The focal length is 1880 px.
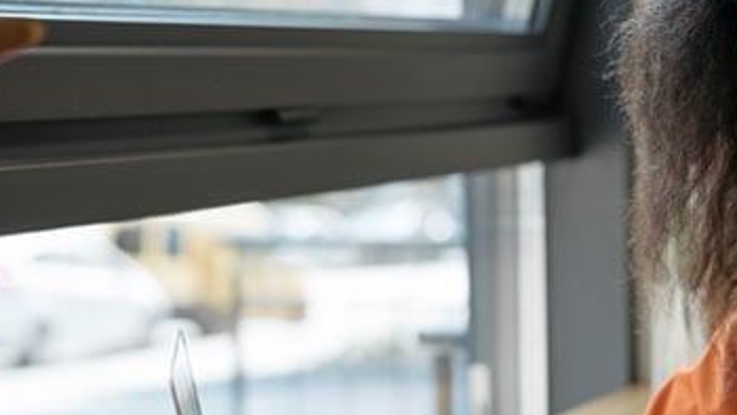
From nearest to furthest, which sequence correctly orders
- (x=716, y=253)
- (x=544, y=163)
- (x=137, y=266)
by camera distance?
1. (x=716, y=253)
2. (x=544, y=163)
3. (x=137, y=266)

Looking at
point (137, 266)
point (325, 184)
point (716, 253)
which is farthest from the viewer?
point (137, 266)

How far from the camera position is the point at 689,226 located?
206 centimetres

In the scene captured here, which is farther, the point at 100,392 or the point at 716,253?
the point at 100,392

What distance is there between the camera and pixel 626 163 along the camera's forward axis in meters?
3.03

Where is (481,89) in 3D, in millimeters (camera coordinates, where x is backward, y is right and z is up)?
(-2833, 170, 178)

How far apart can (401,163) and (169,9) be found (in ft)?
1.75

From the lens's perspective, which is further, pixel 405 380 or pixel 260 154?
pixel 405 380

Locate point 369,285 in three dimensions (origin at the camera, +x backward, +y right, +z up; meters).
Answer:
(-3.48, 0.00, -0.14)

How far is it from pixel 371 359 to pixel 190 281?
392mm

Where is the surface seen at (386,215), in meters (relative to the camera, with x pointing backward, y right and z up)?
(-3.31, 0.03, -0.01)

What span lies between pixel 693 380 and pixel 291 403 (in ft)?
6.20

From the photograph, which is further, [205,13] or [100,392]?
[100,392]

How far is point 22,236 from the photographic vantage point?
1.87 metres

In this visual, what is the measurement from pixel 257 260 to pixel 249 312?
16cm

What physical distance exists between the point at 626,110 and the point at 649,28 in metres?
0.13

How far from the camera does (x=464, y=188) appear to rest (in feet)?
10.3

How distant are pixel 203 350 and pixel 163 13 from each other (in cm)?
177

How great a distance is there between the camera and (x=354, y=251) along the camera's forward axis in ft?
11.4

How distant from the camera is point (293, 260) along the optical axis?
3593 mm

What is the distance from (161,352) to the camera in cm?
386

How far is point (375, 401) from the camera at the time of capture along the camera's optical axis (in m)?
3.53

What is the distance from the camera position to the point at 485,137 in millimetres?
2785
